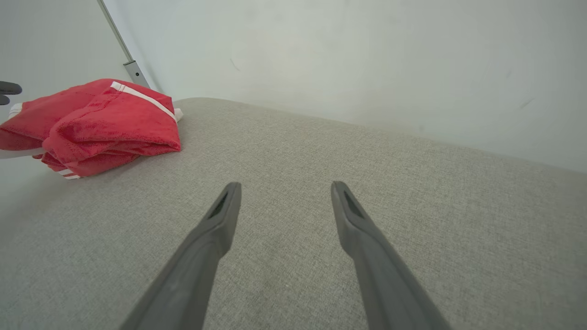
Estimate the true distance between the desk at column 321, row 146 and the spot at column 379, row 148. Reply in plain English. Roughly 6.2 centimetres.
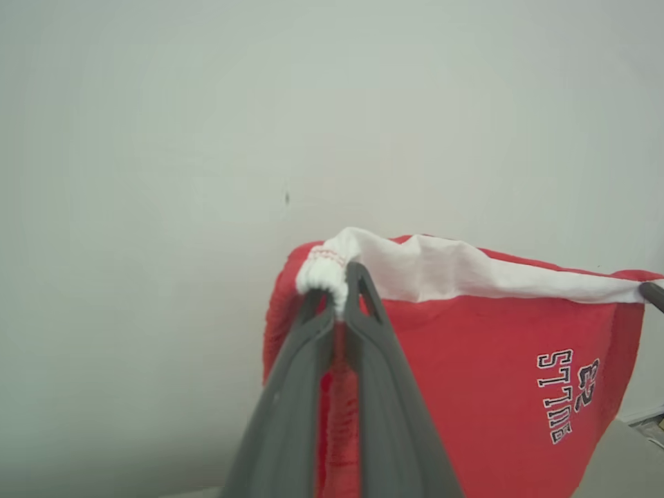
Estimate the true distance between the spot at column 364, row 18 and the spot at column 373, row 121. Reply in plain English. Roughly 8.6 centimetres.
